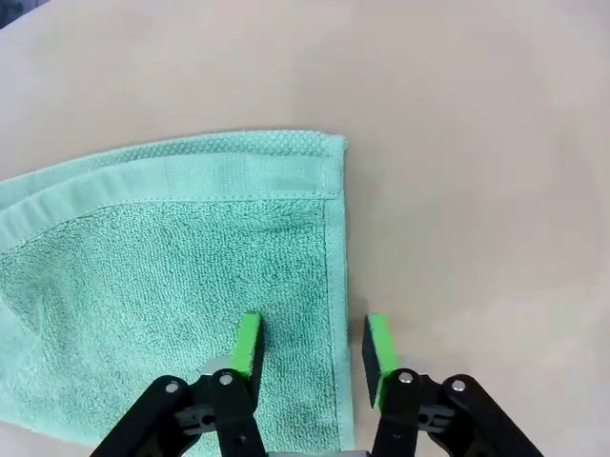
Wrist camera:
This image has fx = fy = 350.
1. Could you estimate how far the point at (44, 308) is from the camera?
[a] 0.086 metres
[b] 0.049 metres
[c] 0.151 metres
c
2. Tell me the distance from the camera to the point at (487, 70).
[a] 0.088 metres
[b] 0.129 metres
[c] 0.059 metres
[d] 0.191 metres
b
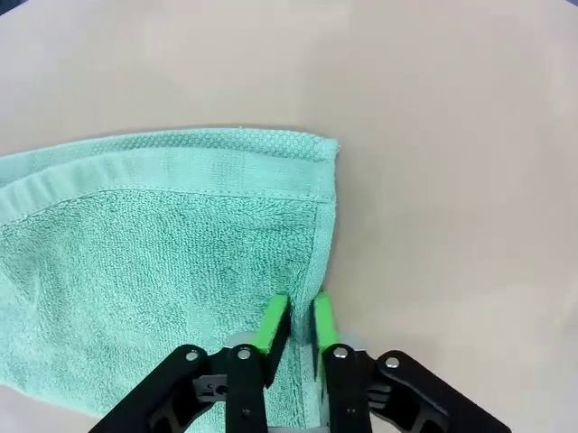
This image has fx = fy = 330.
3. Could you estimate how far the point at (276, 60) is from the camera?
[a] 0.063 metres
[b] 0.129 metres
b
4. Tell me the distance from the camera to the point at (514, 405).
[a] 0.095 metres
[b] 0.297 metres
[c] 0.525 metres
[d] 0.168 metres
d
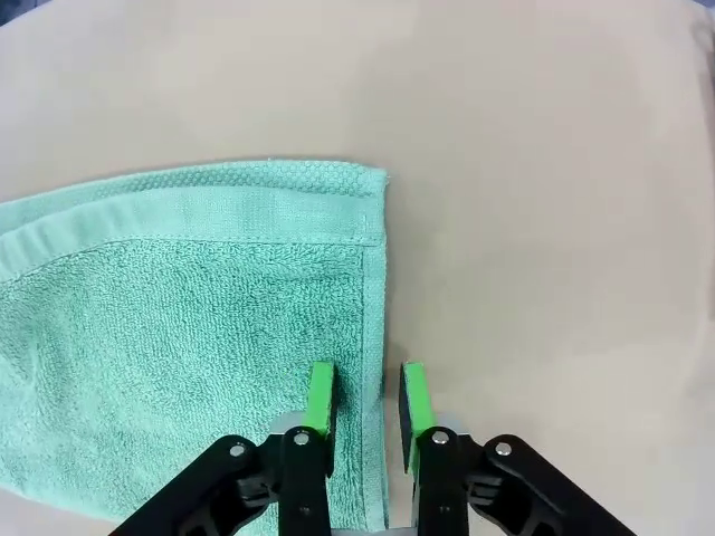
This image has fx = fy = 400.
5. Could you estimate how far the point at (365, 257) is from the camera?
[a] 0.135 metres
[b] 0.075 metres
a
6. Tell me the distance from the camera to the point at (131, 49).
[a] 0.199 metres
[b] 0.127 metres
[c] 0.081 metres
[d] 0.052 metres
b
